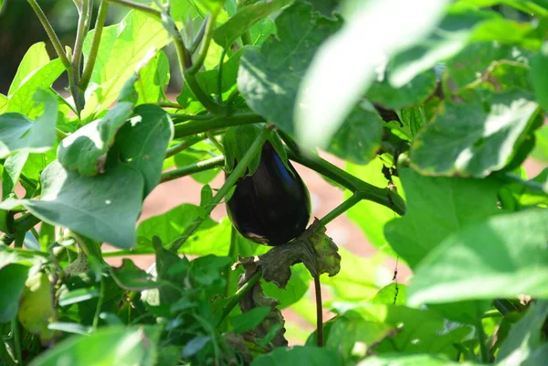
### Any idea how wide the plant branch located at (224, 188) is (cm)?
Around 1.1 centimeters

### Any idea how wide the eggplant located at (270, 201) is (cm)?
Around 11.0 centimeters

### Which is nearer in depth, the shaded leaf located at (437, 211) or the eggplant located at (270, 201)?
The shaded leaf

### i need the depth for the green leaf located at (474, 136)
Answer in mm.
Around 1133 millimeters

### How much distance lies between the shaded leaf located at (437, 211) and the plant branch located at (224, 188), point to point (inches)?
Around 10.9 inches

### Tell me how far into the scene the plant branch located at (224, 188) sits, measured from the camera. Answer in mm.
Around 1314 millimeters

